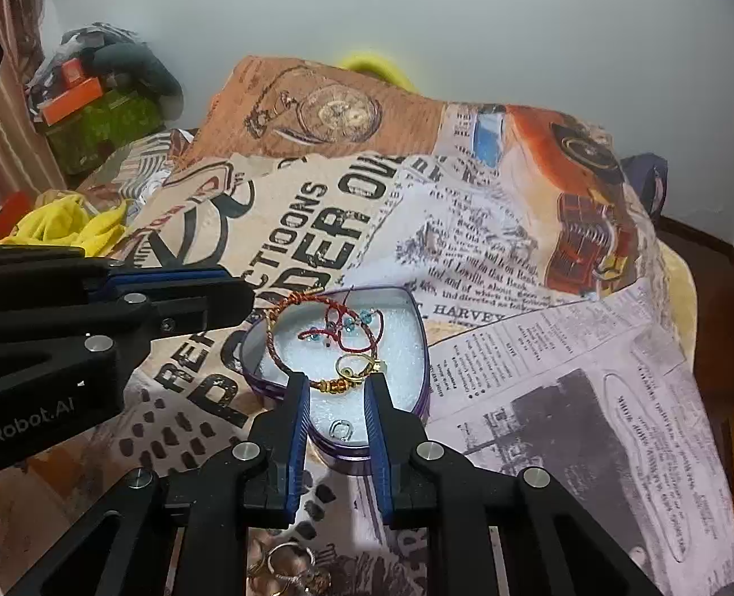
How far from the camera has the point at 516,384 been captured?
0.184 meters

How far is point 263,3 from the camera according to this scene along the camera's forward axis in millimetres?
953

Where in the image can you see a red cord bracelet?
(337, 330)

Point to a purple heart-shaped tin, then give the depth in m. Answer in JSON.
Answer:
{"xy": [416, 389], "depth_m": 0.159}

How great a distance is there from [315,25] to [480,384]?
1.381 metres

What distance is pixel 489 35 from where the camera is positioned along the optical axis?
928 mm

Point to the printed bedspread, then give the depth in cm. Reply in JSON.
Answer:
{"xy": [541, 366], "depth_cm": 19.0}

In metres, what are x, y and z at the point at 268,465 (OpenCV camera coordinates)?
(-0.022, 0.040, 0.074)

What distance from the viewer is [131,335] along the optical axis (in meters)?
0.074

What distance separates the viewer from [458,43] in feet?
3.227

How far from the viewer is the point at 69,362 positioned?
1.97 inches

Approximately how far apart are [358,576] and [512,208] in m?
0.318

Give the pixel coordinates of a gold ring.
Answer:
[354,366]

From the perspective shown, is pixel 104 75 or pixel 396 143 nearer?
pixel 396 143

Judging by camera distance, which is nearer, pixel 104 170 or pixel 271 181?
pixel 271 181

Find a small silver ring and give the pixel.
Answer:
[341,429]

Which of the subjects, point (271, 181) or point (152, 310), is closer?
point (152, 310)

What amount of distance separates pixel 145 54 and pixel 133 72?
0.340 ft

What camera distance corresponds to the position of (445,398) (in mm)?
185

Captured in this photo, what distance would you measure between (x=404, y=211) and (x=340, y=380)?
0.535ft

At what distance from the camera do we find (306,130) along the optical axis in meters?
0.461

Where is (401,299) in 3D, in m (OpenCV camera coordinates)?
(0.020, 0.001, 0.197)
